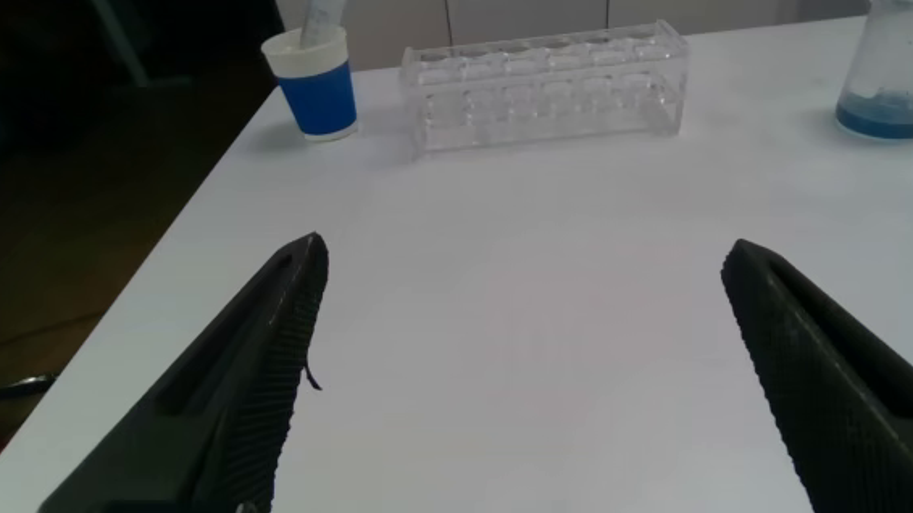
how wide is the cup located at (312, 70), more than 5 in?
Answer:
No.
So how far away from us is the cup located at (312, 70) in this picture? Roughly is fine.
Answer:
18 in.
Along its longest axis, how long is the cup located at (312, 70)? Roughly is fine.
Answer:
3 in.
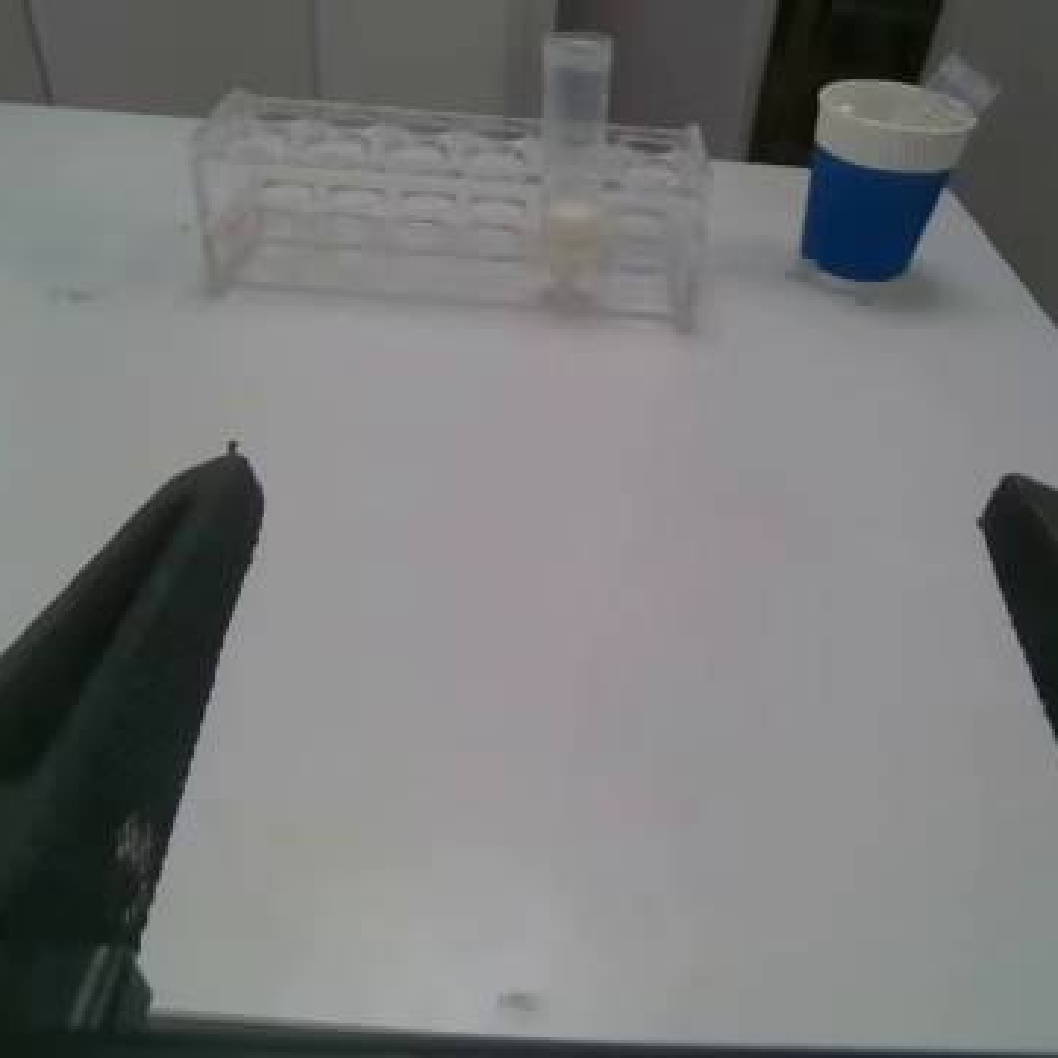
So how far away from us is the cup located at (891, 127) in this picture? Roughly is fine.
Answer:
18 in.
